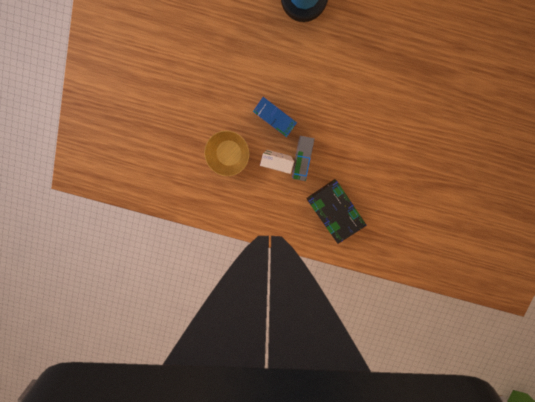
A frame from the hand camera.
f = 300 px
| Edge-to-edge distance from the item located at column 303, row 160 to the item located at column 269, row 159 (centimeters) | 1.0 |
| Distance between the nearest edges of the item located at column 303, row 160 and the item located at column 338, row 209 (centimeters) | 3.7 |
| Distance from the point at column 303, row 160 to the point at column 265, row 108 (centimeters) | 12.2 |
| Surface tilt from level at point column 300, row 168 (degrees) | 0 |
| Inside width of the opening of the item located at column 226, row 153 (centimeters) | 8.8 |
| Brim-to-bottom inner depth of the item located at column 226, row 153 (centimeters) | 2.4 |
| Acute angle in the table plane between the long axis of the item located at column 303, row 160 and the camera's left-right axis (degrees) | 80 |
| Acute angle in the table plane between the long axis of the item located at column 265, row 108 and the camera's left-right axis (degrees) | 36 |
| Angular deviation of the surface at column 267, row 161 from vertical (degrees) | 90 |
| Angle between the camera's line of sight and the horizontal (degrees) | 78 |
